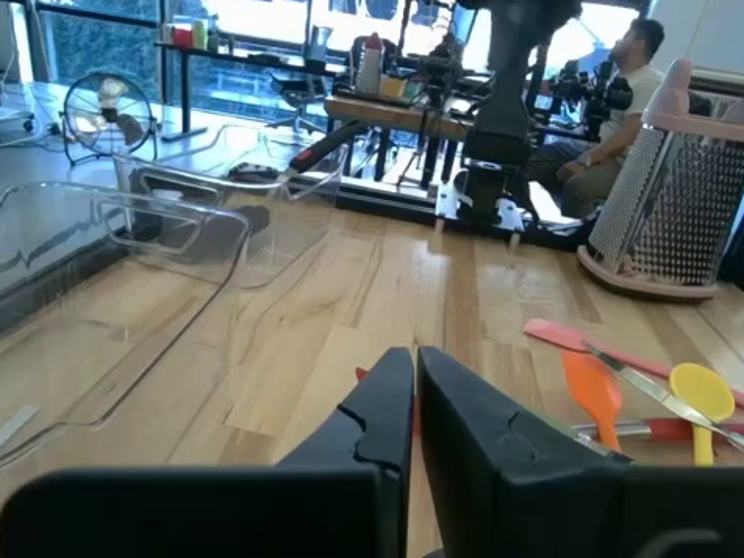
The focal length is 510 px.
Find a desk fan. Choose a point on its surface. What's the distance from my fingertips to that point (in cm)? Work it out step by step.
Where the fingertips would meet: at (416, 370), depth ≈ 11.0 cm
Desk fan: at (110, 121), depth ≈ 374.9 cm
Ahead = object depth - fingertip depth = 374.9 - 11.0 = 363.9 cm
Right of the fingertips ≈ -194.2 cm
Down from the fingertips ≈ -121.9 cm
Straight-line distance = sqrt(ahead^2 + right^2 + down^2) = sqrt(363.9^2 + (-194.2)^2 + (-121.9)^2) = 430.1 cm
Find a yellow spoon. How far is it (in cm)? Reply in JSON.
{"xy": [701, 386], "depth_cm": 37.9}
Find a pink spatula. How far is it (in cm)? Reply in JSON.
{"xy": [544, 330], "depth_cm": 49.2}
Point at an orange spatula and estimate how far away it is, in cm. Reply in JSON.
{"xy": [593, 386], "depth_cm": 36.1}
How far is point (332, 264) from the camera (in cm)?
56.6
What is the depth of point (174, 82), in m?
4.41
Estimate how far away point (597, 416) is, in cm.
34.1
